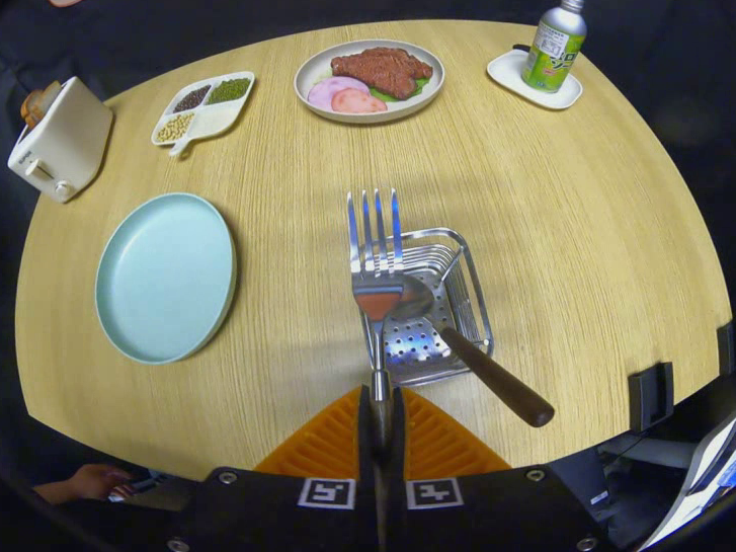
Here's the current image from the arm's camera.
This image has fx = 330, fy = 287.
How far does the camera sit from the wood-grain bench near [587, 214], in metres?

The depth is 0.307m.

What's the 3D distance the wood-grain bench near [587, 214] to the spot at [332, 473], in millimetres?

Estimated: 370mm.

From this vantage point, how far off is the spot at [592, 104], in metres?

It's 0.355m away.

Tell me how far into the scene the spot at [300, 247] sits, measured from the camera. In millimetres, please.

332mm or so.

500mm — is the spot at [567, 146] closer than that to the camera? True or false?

true

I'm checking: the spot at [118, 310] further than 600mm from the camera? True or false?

false

